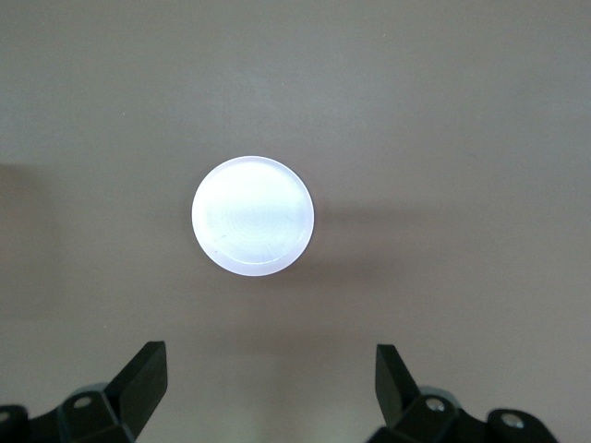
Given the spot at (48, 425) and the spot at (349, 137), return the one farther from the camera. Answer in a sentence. Given the spot at (48, 425) and the spot at (349, 137), the farther one from the lens is the spot at (349, 137).
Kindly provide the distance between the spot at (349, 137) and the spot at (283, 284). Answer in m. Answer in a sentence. Between the spot at (349, 137) and the spot at (283, 284), the distance is 0.251 meters.
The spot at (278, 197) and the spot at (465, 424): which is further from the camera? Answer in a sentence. Between the spot at (278, 197) and the spot at (465, 424), the object deeper in the scene is the spot at (278, 197).
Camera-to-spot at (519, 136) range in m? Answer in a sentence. The spot at (519, 136) lies at roughly 0.529 meters from the camera.
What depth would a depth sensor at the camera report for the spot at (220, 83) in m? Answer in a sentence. Seen from the camera, the spot at (220, 83) lies at a depth of 0.521 meters.
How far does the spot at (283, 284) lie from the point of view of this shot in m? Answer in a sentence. Looking through the camera, the spot at (283, 284) is about 0.572 meters away.
